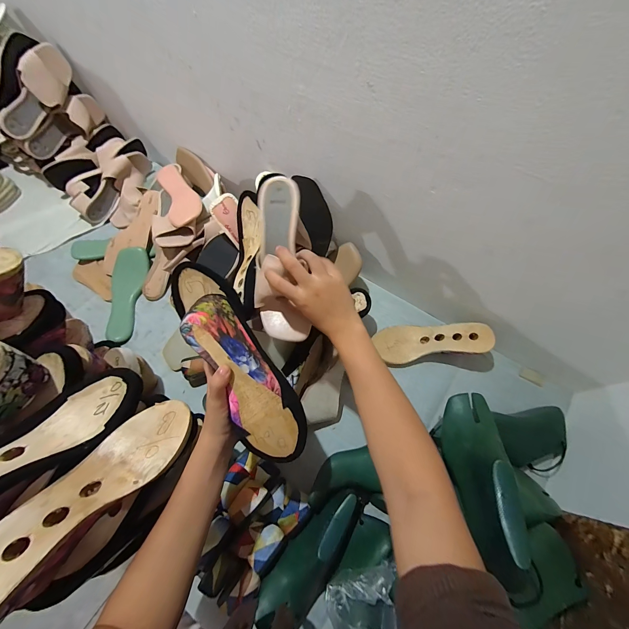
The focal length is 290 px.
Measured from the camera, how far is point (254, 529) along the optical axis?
1.497 feet

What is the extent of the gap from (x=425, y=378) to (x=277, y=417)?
377 millimetres

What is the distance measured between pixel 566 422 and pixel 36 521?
753 millimetres

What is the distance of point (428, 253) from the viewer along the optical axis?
52.5 centimetres

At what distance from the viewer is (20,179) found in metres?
0.853

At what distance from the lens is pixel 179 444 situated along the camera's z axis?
352 mm

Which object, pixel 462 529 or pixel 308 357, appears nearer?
pixel 462 529

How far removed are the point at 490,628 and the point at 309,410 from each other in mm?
360

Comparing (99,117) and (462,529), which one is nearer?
(462,529)

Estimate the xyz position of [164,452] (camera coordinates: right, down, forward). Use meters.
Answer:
(-0.181, 0.166, 0.348)

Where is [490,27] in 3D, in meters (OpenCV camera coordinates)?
(0.162, -0.264, 0.266)

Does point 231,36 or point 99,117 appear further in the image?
point 99,117

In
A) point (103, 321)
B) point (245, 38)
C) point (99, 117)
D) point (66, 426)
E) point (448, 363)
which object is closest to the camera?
point (66, 426)

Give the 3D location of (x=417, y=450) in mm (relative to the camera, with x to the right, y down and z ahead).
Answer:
(104, 137, 290)

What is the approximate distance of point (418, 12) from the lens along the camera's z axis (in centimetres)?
28.5

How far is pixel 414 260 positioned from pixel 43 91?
952 millimetres

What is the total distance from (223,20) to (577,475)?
0.879m

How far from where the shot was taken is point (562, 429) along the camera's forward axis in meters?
0.515

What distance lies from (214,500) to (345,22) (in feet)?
1.875

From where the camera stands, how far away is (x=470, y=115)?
32.5 centimetres

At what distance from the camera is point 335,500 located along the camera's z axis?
0.465 meters

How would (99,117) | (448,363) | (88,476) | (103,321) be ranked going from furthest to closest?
1. (99,117)
2. (103,321)
3. (448,363)
4. (88,476)

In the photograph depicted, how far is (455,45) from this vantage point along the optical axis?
289 millimetres
